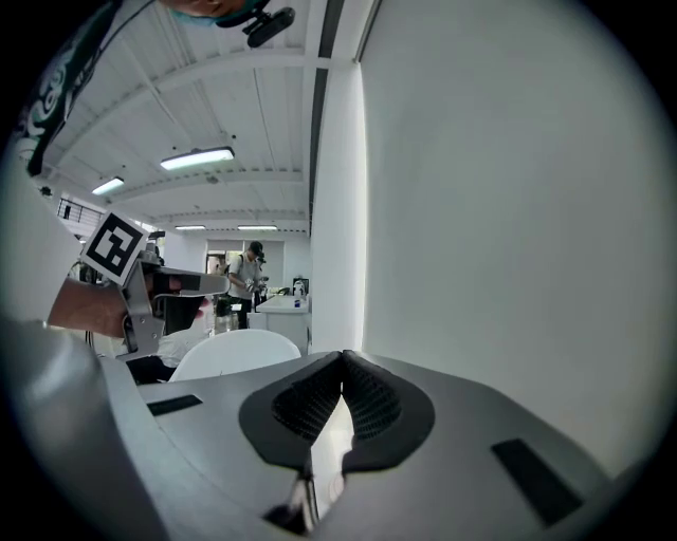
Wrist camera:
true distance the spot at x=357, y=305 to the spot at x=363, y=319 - 0.06 m
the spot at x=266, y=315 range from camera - 1.37 m
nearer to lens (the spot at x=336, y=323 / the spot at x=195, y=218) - The spot at x=336, y=323
